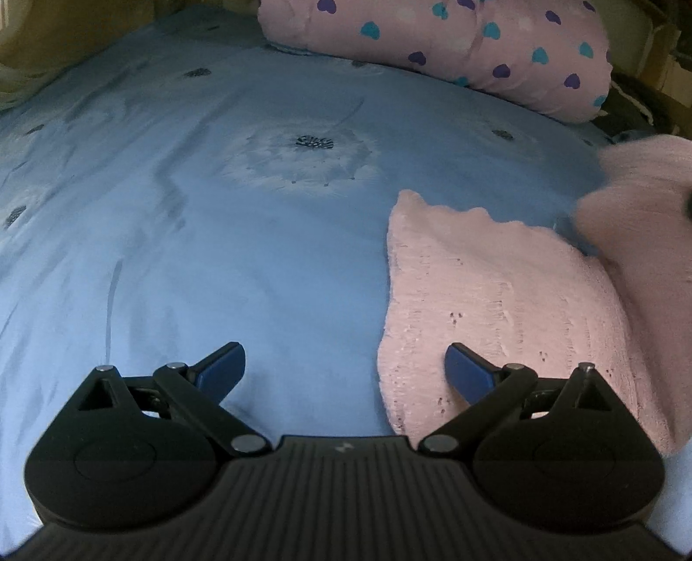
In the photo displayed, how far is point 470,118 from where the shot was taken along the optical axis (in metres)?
0.52

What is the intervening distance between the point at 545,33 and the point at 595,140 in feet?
1.15

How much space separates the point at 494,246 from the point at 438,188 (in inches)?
4.24

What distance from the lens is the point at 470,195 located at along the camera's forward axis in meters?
0.35

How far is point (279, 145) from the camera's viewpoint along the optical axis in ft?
1.18

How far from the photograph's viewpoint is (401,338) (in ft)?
0.62

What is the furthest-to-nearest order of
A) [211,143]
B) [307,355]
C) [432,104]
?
1. [432,104]
2. [211,143]
3. [307,355]

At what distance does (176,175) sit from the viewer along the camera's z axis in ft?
1.01

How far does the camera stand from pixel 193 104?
1.379 ft

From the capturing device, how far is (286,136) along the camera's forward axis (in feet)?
1.23

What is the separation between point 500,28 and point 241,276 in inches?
28.48

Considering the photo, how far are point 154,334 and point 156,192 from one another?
0.17 m

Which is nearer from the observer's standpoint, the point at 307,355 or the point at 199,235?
the point at 307,355

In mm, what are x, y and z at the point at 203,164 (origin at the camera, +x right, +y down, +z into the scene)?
(-158, -129, 322)

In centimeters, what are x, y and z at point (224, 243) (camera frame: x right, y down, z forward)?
(-10.1, -3.1, 25.8)

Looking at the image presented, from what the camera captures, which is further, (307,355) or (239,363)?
(307,355)

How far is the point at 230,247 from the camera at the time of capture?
0.26m

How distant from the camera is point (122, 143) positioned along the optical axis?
34.2cm

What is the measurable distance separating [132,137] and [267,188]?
0.25 m

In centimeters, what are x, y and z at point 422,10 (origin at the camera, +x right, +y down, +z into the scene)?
(16.2, -56.6, 49.9)

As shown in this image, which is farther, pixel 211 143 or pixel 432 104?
pixel 432 104

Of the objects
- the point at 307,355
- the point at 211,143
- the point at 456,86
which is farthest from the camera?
the point at 456,86

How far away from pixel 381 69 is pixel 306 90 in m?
0.25
